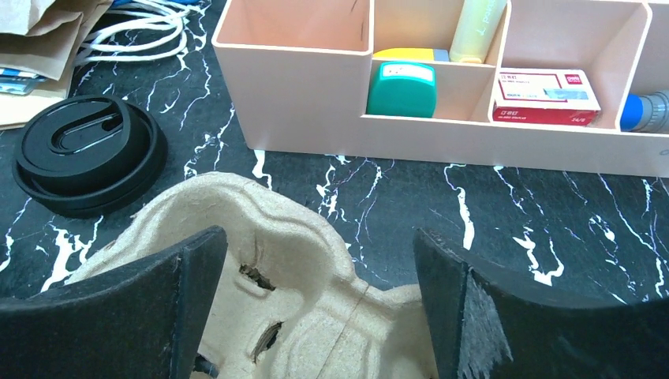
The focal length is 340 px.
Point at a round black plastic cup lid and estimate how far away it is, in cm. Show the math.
Location: (91, 149)
Edges: (61, 214), (118, 98)
Apparent span = √((118 − 61)² + (214 − 98)²) = 129 px
Physical span ≈ 8.3 cm
Distance from the camera = focal length × physical span ÷ apparent span = 340 × 8.3 ÷ 129 = 21.9 cm
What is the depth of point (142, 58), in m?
0.287
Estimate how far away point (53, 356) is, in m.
0.059
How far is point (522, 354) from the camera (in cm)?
6.6
